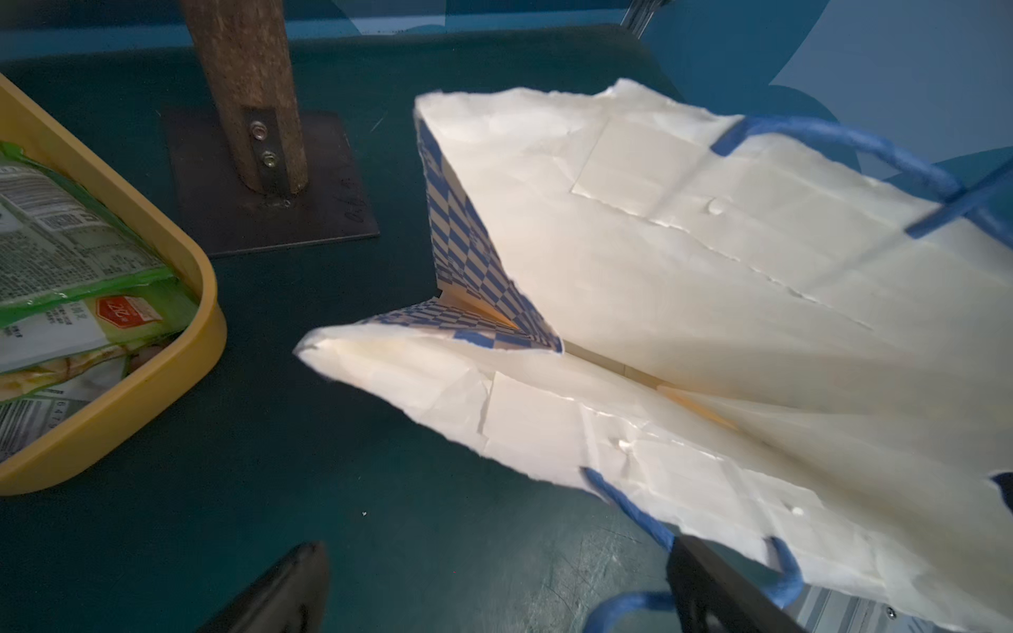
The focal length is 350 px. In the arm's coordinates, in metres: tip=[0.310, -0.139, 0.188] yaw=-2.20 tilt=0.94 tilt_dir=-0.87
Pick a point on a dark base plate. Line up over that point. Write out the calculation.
Dark base plate: at (277, 224)
Where the gripper would land: (420, 522)
Offset right in the image ≈ -0.134 m
Offset up in the image ≈ 0.202 m
Image right, in the arm's axes = (cos(yaw), sin(yaw)) = (cos(-2.20), sin(-2.20)) = (-0.589, -0.808)
Image up, in the arm's axes = (-sin(yaw), cos(yaw)) = (0.808, -0.589)
Move = offset right × image right + offset up × image up = -0.134 × (-0.589, -0.808) + 0.202 × (0.808, -0.589) = (0.242, -0.011) m
Target = tip + move = (0.310, -0.139) + (0.242, -0.011) = (0.552, -0.150) m
Distance to move = √(0.242² + (-0.011)²) = 0.242 m
Lined up before the move (within 0.02 m)? 0.242 ≥ 0.02, so no
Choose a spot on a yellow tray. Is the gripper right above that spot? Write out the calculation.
Yellow tray: at (202, 329)
Where the gripper would land: (420, 522)
Offset right in the image ≈ -0.133 m
Offset up in the image ≈ 0.090 m
Image right, in the arm's axes = (cos(yaw), sin(yaw)) = (cos(-2.20), sin(-2.20)) = (-0.589, -0.808)
Image up, in the arm's axes = (-sin(yaw), cos(yaw)) = (0.808, -0.589)
Move = offset right × image right + offset up × image up = -0.133 × (-0.589, -0.808) + 0.090 × (0.808, -0.589) = (0.151, 0.054) m
Target = tip + move = (0.310, -0.139) + (0.151, 0.054) = (0.461, -0.085) m
Distance to move = √(0.151² + 0.054²) = 0.160 m
Lined up (within 0.02 m)? 0.160 ≥ 0.02, so no
